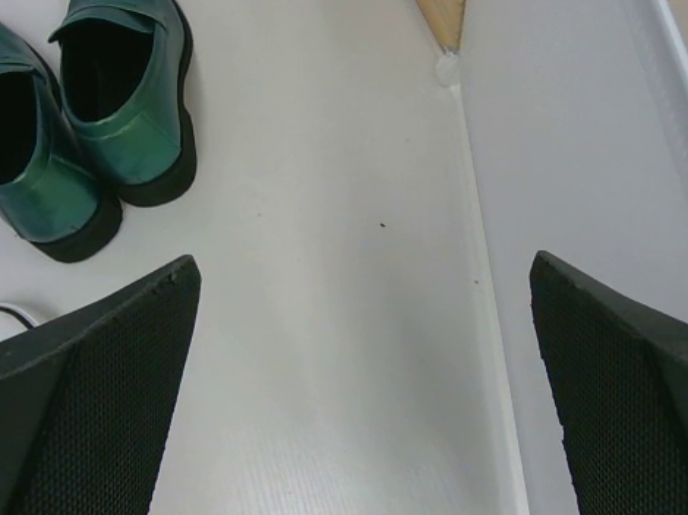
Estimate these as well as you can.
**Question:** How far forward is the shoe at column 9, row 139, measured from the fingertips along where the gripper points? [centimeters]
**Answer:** ~24.1cm

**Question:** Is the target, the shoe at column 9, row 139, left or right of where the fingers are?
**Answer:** left

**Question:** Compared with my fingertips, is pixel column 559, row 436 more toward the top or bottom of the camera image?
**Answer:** bottom

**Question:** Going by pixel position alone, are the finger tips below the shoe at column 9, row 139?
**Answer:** yes

